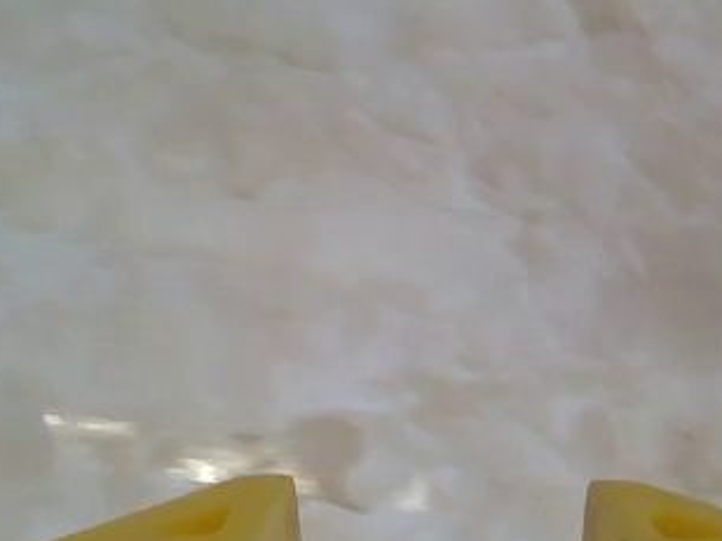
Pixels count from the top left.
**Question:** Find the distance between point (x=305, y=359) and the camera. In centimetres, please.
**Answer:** ~26.8 cm

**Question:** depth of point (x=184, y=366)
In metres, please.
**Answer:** ~0.253 m

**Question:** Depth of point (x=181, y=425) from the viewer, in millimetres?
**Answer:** ~251 mm

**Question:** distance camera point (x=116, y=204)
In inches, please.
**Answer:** ~9.7 in

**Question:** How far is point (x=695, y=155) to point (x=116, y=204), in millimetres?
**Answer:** ~221 mm

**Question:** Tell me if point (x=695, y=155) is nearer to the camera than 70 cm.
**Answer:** yes

